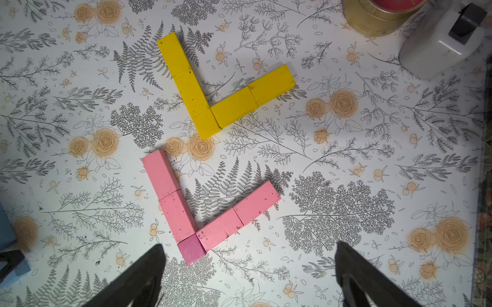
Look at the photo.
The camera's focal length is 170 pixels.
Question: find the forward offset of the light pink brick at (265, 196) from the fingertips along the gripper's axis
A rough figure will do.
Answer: About 12 centimetres.

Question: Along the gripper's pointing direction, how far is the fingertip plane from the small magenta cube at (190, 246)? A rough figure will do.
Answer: About 9 centimetres.

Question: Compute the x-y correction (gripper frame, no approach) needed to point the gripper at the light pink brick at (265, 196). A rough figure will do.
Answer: Right by 2 centimetres, down by 6 centimetres.

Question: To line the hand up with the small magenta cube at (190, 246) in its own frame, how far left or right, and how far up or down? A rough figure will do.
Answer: Left by 8 centimetres, down by 12 centimetres.

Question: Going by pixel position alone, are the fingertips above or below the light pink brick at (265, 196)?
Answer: Below.

